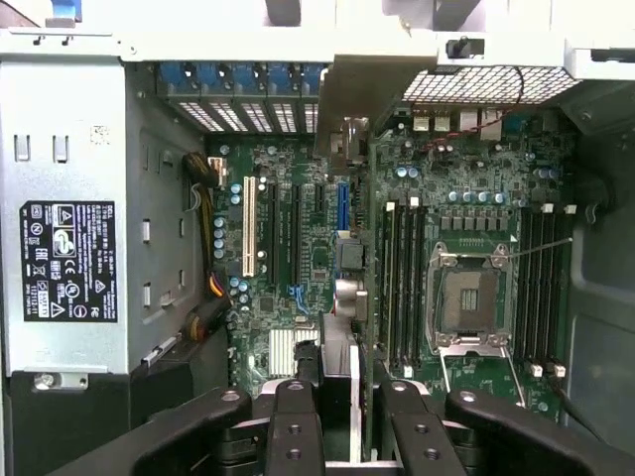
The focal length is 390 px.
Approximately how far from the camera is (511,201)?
0.35m

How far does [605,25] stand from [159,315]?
45.7 centimetres

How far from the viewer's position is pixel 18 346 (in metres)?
0.21

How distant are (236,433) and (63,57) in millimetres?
207

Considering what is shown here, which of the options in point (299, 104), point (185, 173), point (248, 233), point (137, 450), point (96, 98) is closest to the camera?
point (137, 450)

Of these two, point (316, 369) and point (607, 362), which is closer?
point (316, 369)

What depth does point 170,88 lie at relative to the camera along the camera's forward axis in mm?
235

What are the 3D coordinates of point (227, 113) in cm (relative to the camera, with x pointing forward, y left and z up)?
(27.4, 6.2, 9.1)

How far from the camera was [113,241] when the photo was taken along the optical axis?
20.4 cm

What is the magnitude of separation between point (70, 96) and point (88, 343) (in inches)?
5.13

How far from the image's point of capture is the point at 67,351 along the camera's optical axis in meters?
0.21

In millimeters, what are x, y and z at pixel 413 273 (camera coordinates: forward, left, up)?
(348, -86, -27)

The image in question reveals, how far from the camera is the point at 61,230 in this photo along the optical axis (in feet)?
0.67

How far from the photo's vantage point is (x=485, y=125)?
0.29 meters

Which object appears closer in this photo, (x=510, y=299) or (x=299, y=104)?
(x=299, y=104)

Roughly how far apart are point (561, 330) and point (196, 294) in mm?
326

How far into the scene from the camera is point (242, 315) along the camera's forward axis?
35.2cm

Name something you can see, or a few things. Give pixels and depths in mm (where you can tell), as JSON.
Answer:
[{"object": "empty CPU socket", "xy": [467, 297], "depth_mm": 350}, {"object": "gpu", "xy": [342, 297]}]
